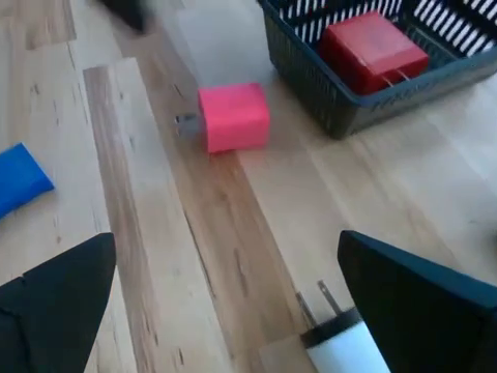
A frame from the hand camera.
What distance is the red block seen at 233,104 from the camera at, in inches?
I'd say 7.8 in.
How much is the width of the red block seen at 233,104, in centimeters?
3.8 cm, roughly.
